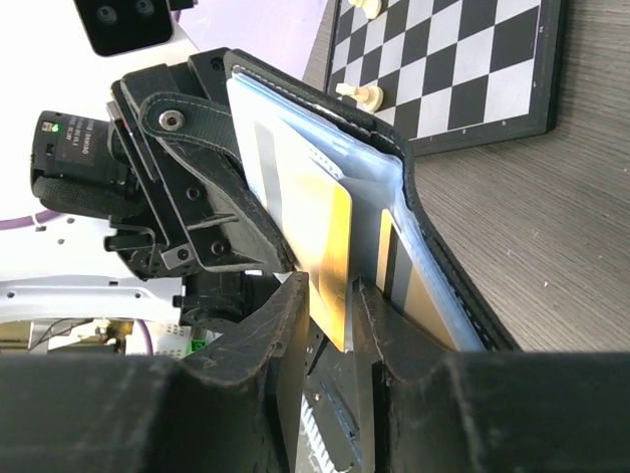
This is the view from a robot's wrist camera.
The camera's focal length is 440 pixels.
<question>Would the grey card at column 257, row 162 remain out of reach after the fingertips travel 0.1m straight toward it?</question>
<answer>No.</answer>
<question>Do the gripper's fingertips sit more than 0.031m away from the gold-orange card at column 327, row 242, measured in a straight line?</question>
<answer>No.</answer>
